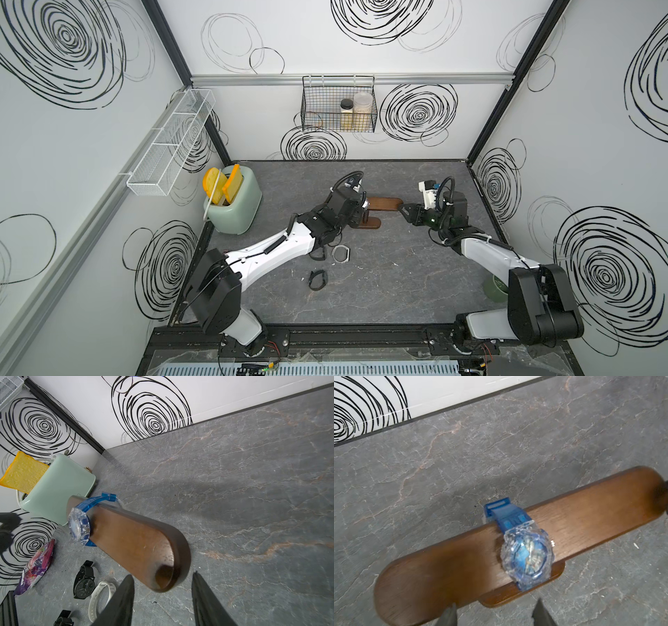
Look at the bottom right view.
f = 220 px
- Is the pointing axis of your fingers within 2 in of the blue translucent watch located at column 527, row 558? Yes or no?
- Yes.
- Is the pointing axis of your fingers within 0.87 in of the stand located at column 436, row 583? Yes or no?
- No.
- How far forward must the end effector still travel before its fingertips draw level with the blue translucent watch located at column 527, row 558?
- Approximately 2.1 in.
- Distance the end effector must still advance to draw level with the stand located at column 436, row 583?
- About 2.0 in along the axis.
